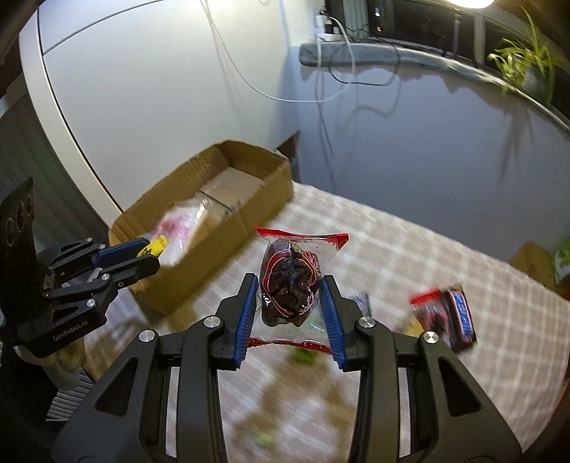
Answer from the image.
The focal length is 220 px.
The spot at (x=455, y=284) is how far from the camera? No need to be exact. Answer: 20 centimetres
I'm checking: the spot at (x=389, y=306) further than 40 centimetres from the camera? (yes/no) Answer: No
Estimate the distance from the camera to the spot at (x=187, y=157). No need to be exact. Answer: 43 centimetres
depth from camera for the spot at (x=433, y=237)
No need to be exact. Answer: 25 centimetres
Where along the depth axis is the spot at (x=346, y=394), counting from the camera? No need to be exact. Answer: 15 centimetres
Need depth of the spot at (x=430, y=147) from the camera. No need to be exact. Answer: 51 centimetres
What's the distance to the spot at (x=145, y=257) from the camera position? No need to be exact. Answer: 15 centimetres
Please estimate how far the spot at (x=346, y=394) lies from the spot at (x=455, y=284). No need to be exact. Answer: 18 centimetres
